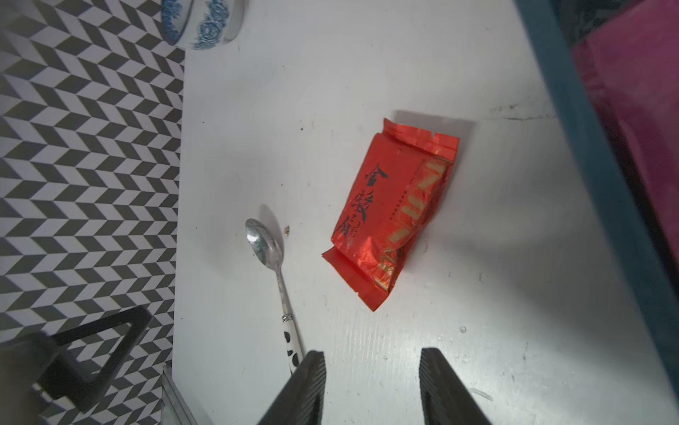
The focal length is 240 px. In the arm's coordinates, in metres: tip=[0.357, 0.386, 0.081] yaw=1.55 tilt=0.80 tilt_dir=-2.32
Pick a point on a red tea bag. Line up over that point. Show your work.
Red tea bag: pixel (404, 173)
Going straight down, the gripper lands at: (416, 310)
Offset right in the picture ≈ 0.003 m
Offset up in the picture ≈ 0.074 m
Picture right, in the arm's axes = (cos(yaw), sin(yaw)) = (cos(1.55), sin(1.55)) = (0.021, 1.000)
Picture up, in the arm's axes = (-sin(yaw), cos(yaw)) = (-1.000, 0.021)
Move = offset right × picture right + offset up × picture up = 0.003 × (0.021, 1.000) + 0.074 × (-1.000, 0.021) = (-0.074, 0.005) m
Goal = tip + move = (0.357, 0.386) + (-0.074, 0.005) = (0.283, 0.391) m
Length of the move = √((-0.074)² + 0.005²) = 0.074 m
Lined up to begin with (within 0.02 m)? 0.074 ≥ 0.02, so no
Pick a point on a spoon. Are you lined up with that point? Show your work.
Spoon: pixel (262, 242)
Going straight down, the gripper lands at: (416, 310)
Offset right in the picture ≈ -0.158 m
Offset up in the picture ≈ 0.032 m
Picture right, in the arm's axes = (cos(yaw), sin(yaw)) = (cos(1.55), sin(1.55)) = (0.021, 1.000)
Picture up, in the arm's axes = (-sin(yaw), cos(yaw)) = (-1.000, 0.021)
Move = offset right × picture right + offset up × picture up = -0.158 × (0.021, 1.000) + 0.032 × (-1.000, 0.021) = (-0.035, -0.157) m
Goal = tip + move = (0.357, 0.386) + (-0.035, -0.157) = (0.322, 0.229) m
Length of the move = √((-0.035)² + (-0.157)²) = 0.161 m
Lined up (within 0.02 m)? 0.161 ≥ 0.02, so no
